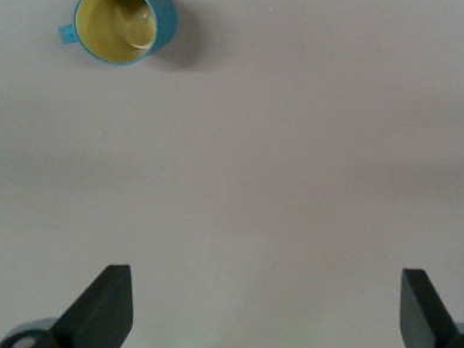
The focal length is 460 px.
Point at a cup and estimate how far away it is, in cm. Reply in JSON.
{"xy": [125, 20], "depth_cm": 53.6}
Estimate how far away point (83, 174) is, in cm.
58.9
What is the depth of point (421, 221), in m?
0.61
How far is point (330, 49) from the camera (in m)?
0.55
